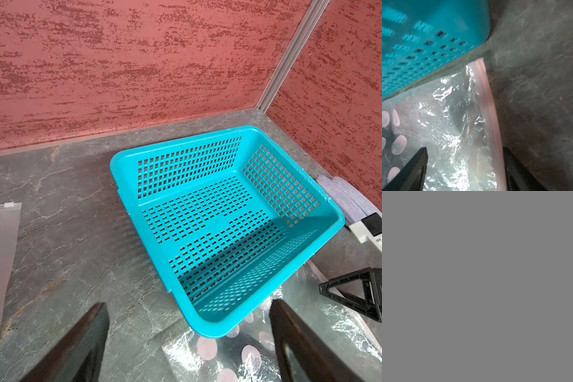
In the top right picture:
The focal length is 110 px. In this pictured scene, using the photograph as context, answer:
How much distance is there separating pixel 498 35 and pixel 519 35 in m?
0.019

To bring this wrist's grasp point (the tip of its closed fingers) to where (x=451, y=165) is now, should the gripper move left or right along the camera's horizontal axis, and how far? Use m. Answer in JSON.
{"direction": "left", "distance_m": 0.020}

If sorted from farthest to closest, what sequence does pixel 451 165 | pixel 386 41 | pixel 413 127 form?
pixel 413 127 → pixel 451 165 → pixel 386 41

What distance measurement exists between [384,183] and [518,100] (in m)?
0.235

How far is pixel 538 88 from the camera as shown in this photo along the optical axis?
0.316 feet

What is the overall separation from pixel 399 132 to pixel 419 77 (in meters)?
0.096

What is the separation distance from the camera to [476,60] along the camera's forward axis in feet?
0.373

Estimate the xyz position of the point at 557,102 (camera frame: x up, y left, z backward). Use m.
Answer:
(-0.005, -0.061, -0.091)

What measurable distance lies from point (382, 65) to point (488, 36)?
10.1 cm

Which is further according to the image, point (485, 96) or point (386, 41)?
point (485, 96)

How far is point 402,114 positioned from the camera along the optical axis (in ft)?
0.536

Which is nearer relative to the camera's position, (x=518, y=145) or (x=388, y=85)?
(x=518, y=145)

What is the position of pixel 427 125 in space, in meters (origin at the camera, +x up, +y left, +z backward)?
(-0.040, 0.070, -0.143)

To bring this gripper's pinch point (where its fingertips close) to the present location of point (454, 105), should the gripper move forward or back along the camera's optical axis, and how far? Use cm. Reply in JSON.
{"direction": "forward", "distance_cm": 3.0}

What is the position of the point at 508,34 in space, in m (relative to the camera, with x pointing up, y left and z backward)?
(0.054, -0.029, -0.105)

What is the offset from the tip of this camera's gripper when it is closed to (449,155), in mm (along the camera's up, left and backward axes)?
(-19, 22, -34)

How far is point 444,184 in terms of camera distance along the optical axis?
129mm

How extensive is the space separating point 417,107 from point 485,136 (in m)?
0.109

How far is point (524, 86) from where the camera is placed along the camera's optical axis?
10.1 centimetres

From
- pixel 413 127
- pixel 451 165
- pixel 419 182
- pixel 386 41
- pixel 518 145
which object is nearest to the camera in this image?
pixel 386 41

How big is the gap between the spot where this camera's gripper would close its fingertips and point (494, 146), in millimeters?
30

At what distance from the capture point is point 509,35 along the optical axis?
0.105 metres

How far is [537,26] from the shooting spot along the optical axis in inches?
3.78

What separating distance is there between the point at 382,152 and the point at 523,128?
0.223 metres

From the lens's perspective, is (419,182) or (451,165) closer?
(419,182)

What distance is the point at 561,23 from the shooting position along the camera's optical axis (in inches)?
3.55

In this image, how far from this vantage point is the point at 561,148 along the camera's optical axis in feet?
0.295
